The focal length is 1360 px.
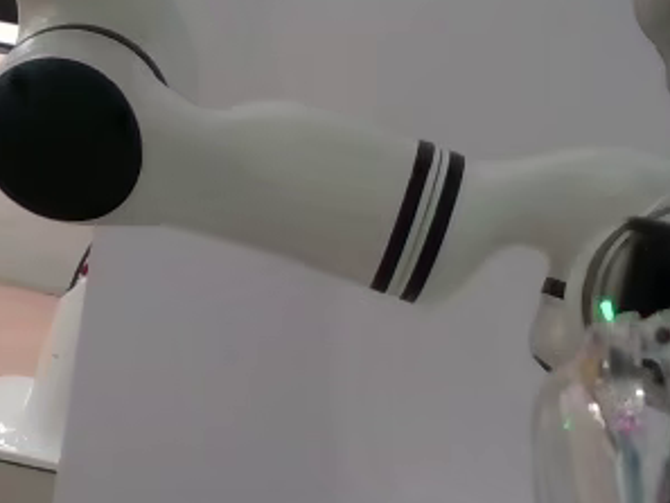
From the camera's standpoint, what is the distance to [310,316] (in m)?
0.88

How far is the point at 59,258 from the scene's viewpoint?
13.681ft

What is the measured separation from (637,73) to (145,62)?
42.1 cm

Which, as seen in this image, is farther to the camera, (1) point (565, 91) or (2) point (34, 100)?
(1) point (565, 91)

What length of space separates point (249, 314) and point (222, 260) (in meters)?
0.04

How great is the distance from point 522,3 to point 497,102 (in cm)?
6.3

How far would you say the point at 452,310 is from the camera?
0.87m

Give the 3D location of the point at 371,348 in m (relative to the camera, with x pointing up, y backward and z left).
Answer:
(-0.062, -0.879, -0.023)

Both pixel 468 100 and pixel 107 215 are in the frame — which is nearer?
pixel 107 215

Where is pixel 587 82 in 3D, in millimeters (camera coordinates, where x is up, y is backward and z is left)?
(103, -827, -154)

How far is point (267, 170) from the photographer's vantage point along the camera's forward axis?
48.3 cm

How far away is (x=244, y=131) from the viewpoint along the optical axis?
485 millimetres

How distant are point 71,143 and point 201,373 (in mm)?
462

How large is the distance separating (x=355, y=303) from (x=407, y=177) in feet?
1.27

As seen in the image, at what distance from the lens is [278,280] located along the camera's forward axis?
0.88 metres

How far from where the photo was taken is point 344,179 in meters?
0.49

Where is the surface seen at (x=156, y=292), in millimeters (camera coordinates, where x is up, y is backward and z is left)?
(-27, -898, 117)

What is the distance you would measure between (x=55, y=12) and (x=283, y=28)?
37.6 cm

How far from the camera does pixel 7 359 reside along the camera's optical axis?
3.37m

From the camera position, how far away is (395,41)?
2.768ft
